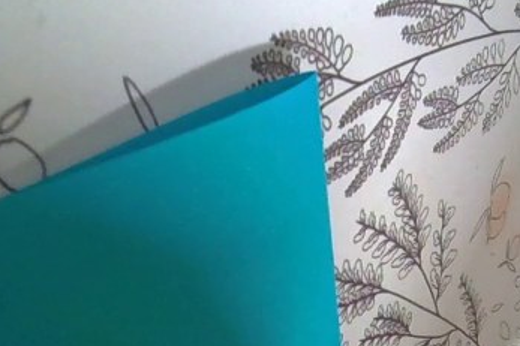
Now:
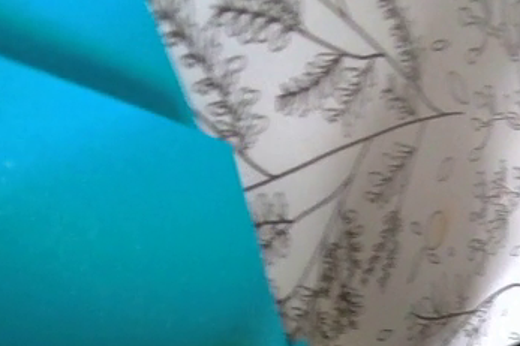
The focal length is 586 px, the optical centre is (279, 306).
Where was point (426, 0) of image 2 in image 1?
[493, 282]
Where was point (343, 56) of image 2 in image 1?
[431, 339]
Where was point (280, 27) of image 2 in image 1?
[396, 337]
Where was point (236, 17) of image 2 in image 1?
[371, 341]
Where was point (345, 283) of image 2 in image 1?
out of view
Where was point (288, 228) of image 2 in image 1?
out of view
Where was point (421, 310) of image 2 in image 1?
out of view
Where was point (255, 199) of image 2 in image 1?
out of view
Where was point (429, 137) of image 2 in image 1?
out of view
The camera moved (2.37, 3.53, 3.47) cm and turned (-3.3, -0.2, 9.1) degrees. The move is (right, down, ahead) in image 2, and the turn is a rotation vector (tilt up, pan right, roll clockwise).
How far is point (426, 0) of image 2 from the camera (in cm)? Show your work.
Match in image 1: (493, 282)
Lens distortion: small
Corrected for the turn = (493, 282) rotated by (3.3, 0.2, -9.1) degrees = (487, 214)
Parallax in y = 214 - 0 = 214 px
Pixels from centre = 214 - 306 = -92 px
Depth = (focal length * move down - pixels from centre * move ahead) / parallax = (586 * 3.53 - (-92) * 3.47) / 214 = (2068.58 - (-319.24)) / 214 = 2387.82 / 214 = 11.2 cm
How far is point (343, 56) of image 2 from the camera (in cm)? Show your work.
Match in image 1: (431, 339)
Lens distortion: small
Corrected for the turn = (431, 339) rotated by (3.3, 0.2, -9.1) degrees = (434, 281)
Parallax in y = 281 - 56 = 225 px
Pixels from centre = 281 - 306 = -25 px
Depth = (focal length * move down - pixels from centre * move ahead) / parallax = (586 * 3.53 - (-25) * 3.47) / 225 = (2068.58 - (-86.75)) / 225 = 2155.33 / 225 = 9.6 cm
